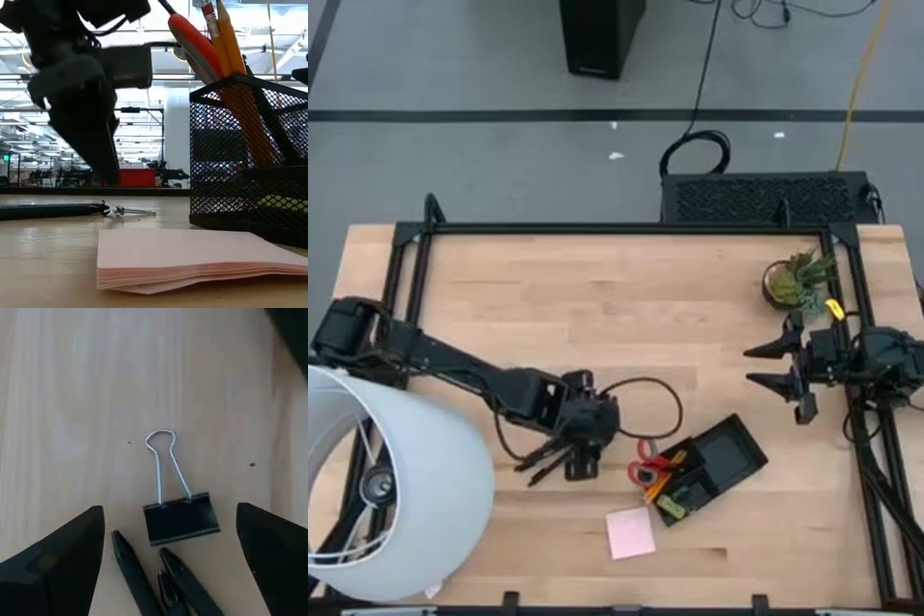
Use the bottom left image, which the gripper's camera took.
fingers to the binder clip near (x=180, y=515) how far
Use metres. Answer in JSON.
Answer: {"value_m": 0.030}
